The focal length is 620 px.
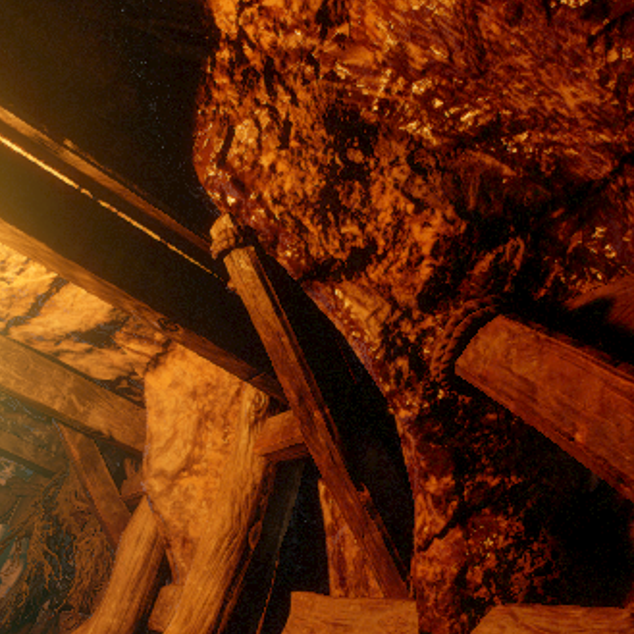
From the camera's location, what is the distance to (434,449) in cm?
170

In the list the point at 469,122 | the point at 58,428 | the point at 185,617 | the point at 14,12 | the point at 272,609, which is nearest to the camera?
the point at 469,122

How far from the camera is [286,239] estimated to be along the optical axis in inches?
77.6

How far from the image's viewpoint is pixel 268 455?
258cm

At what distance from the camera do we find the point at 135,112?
7.30ft

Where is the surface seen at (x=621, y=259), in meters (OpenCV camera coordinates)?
(0.72, -0.12, 1.62)

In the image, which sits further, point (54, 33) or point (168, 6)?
point (54, 33)

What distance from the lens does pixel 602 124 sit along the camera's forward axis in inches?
56.7

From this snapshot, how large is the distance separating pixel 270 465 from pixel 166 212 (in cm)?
115

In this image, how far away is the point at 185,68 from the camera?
1.92 metres

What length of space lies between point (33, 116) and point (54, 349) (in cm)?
215

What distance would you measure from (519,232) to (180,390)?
2.16 meters

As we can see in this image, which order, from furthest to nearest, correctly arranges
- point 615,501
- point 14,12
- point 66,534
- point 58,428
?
1. point 66,534
2. point 58,428
3. point 14,12
4. point 615,501

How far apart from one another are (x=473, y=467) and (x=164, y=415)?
85.4 inches

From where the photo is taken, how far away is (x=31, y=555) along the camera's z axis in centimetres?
392

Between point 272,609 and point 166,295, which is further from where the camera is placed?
point 272,609

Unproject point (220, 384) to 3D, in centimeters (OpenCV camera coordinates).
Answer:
(-53, 37, 323)

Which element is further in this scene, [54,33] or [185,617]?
[185,617]

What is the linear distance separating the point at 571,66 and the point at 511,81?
7.4 inches

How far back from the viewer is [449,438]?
168 cm

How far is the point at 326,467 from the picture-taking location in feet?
6.75

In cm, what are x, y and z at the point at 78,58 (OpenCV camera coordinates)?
(-81, -84, 211)

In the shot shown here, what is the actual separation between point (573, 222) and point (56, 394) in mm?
3004
